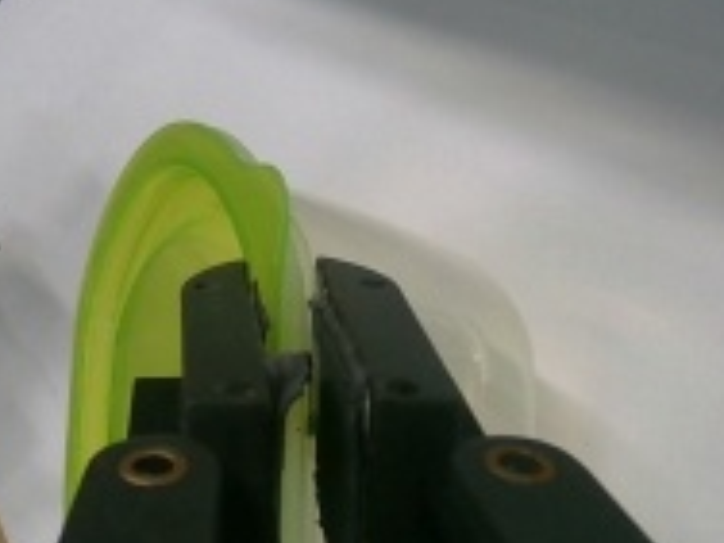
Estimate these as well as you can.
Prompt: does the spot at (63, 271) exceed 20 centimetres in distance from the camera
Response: Yes.

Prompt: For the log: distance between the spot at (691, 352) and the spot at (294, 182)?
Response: Approx. 12.4 centimetres.

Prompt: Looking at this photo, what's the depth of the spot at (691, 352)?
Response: Approx. 17.2 centimetres.

